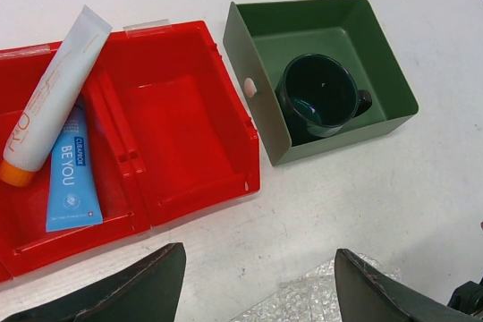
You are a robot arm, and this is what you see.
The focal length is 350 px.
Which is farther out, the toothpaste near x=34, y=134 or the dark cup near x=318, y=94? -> The dark cup
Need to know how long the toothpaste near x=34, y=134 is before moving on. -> Approximately 0.171 m
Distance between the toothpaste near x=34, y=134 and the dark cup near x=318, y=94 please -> Approximately 0.300 m
